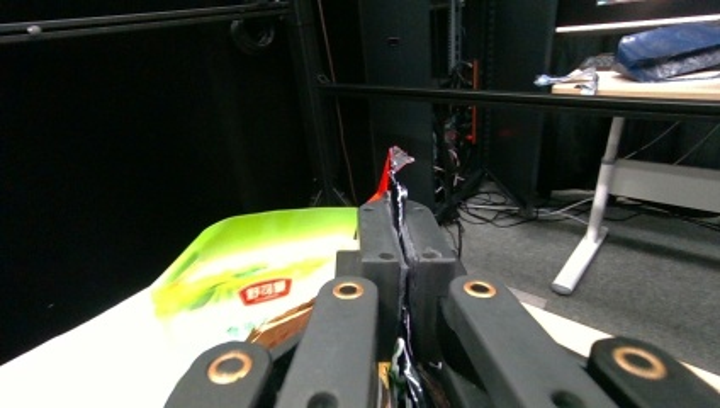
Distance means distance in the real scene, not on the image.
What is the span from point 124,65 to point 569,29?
4.835ft

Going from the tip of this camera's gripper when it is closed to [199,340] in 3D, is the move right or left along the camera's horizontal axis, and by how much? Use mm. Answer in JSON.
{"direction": "left", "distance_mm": 123}

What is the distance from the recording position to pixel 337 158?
61.92 inches

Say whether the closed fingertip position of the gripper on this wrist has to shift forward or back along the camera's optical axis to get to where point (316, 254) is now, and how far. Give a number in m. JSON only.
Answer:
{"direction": "forward", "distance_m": 0.185}

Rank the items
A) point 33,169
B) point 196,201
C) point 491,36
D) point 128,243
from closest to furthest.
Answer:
point 33,169 < point 128,243 < point 196,201 < point 491,36

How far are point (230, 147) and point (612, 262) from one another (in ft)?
5.095

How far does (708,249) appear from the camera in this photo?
4.842 ft

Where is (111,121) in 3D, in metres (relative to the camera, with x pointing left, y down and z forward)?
(0.719, -0.238, 1.062)

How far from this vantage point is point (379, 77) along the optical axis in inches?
61.28

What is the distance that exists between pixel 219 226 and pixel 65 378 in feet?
1.049

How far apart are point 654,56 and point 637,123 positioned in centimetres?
68.1

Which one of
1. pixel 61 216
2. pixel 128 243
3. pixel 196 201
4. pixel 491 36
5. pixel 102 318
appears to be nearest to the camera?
pixel 102 318

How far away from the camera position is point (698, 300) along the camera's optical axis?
1.257m

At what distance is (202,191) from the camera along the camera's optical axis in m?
1.318

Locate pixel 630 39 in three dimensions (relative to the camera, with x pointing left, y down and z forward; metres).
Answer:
(-0.723, -0.436, 0.975)

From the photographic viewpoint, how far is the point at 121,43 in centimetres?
103.2

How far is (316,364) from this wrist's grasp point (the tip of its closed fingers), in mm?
64

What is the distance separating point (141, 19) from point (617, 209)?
2.090m

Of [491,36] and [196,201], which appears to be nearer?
[196,201]

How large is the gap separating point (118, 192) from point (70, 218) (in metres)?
0.138

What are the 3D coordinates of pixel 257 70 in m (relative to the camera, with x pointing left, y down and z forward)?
(0.375, -0.489, 1.352)

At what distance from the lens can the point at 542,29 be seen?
4.464 ft

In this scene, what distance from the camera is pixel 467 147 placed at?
6.462ft

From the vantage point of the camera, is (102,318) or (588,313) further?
(588,313)

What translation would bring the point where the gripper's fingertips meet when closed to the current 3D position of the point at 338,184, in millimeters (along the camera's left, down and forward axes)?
(99, -92, 1523)

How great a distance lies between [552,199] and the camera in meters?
1.891

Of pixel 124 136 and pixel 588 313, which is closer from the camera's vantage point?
pixel 124 136
